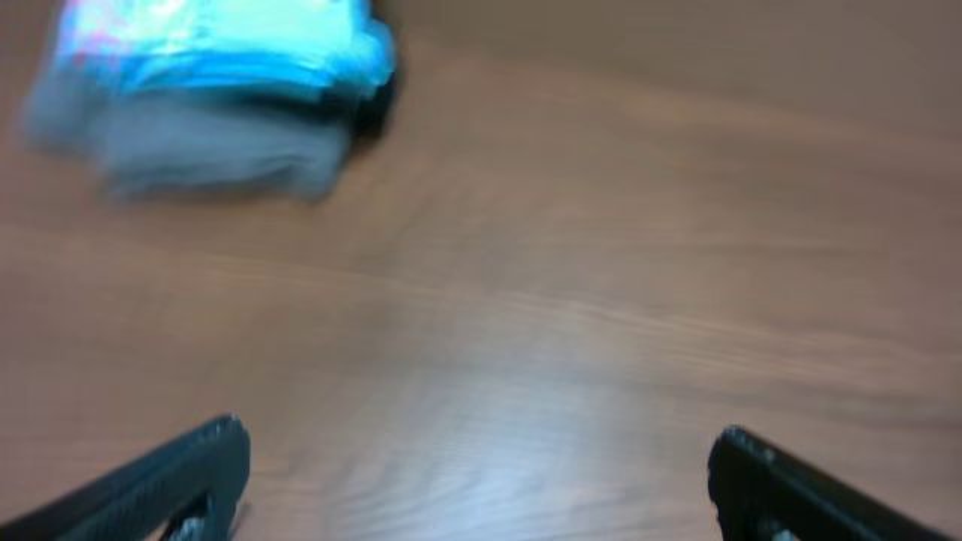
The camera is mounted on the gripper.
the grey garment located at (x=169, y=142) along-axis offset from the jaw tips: 35.7 cm
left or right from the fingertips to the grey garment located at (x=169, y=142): Left
